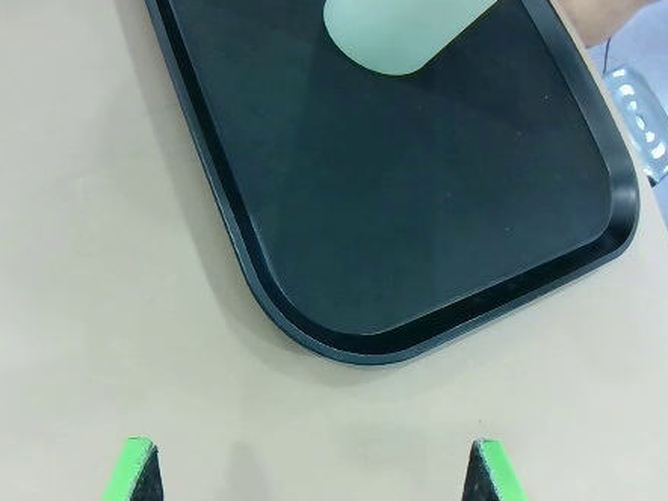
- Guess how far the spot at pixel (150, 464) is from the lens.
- The camera is 0.120 m from the spot at pixel (150, 464).
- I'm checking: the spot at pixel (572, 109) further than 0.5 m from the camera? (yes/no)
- no
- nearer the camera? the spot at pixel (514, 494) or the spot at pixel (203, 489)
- I'd say the spot at pixel (514, 494).
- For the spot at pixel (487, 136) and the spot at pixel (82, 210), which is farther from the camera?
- The spot at pixel (487, 136) is further.
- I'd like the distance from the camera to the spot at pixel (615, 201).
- Close to 0.324 m.
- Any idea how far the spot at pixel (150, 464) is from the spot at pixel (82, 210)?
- My estimate is 0.141 m.
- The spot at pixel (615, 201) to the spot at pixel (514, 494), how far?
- Roughly 0.279 m in a straight line.
